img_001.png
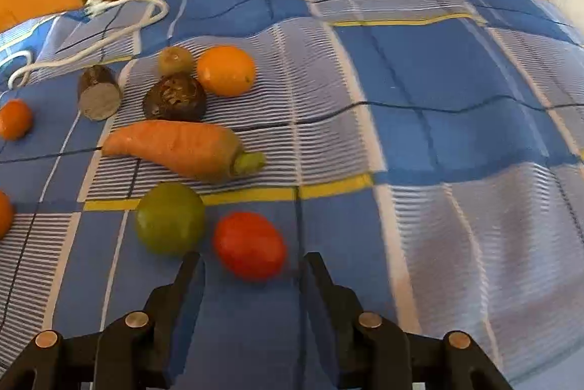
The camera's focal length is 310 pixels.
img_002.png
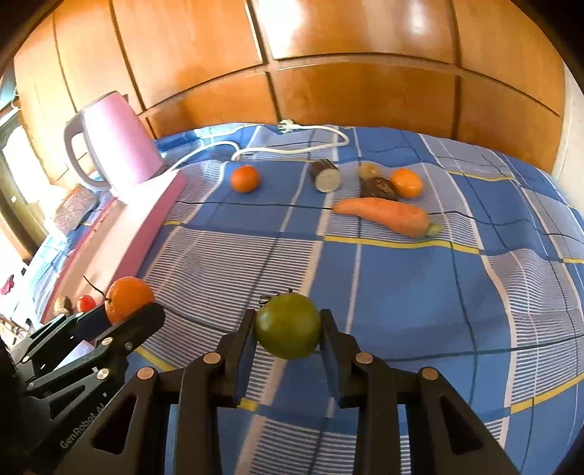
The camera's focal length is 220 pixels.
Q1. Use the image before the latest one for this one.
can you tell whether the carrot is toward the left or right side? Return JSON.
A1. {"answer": "left"}

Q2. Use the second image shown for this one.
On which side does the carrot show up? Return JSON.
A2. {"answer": "right"}

